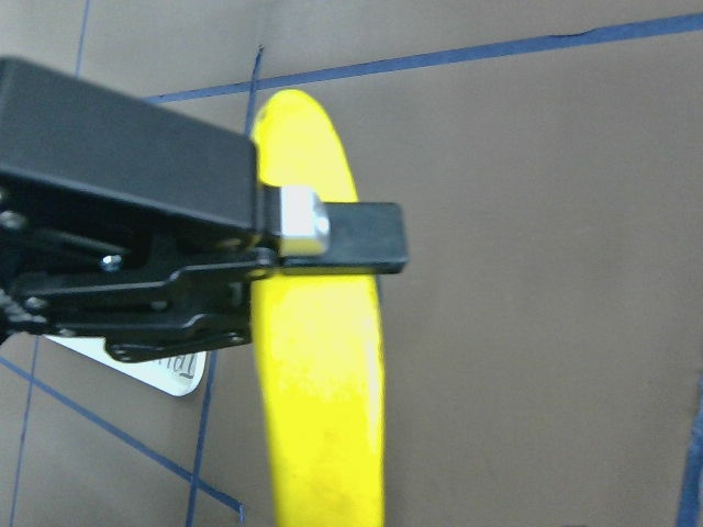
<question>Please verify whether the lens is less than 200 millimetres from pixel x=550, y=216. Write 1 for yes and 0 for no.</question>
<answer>0</answer>
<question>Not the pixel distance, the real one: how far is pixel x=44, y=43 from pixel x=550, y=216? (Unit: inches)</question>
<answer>34.6 inches</answer>
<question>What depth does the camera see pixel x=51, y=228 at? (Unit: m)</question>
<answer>0.106 metres</answer>
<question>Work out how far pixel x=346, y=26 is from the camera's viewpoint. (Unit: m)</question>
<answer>0.438 metres</answer>
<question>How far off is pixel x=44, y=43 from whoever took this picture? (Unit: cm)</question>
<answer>83.3 centimetres</answer>
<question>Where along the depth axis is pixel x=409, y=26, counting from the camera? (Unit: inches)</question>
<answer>15.7 inches</answer>
